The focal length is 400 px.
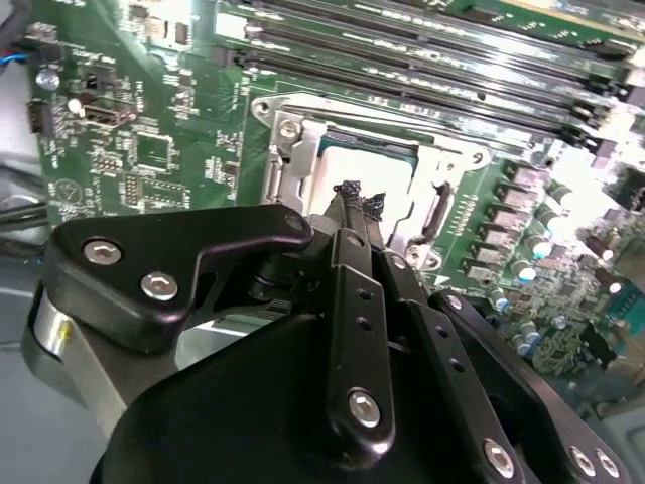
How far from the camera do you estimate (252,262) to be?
10.7cm

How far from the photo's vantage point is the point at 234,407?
61mm

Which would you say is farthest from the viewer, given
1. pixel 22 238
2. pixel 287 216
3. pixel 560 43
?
pixel 22 238

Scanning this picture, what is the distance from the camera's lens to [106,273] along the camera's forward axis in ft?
0.222

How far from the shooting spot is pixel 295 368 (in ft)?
0.242

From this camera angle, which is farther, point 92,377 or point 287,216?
point 287,216

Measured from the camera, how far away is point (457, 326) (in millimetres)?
109

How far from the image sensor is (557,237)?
19.2cm

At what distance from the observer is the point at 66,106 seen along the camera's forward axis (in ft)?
0.548

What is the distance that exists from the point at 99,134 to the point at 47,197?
4.5 cm

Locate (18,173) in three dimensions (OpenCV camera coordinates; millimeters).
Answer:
(-153, -33, 201)

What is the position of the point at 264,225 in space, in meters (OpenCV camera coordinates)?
(-0.015, -0.004, 0.104)

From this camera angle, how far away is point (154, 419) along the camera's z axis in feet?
0.178

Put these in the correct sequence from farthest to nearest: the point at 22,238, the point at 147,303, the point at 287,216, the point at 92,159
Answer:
the point at 22,238, the point at 92,159, the point at 287,216, the point at 147,303

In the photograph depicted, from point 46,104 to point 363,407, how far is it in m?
0.180

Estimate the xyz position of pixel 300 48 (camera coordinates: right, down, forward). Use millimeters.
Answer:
(-8, -72, 151)

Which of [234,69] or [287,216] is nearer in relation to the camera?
[287,216]

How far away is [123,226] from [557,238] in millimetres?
191

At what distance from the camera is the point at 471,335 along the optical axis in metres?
0.106

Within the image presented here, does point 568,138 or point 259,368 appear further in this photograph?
point 568,138

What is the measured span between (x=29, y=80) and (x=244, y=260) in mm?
133

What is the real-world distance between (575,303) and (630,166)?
0.251 feet

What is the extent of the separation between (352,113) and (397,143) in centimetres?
2.3
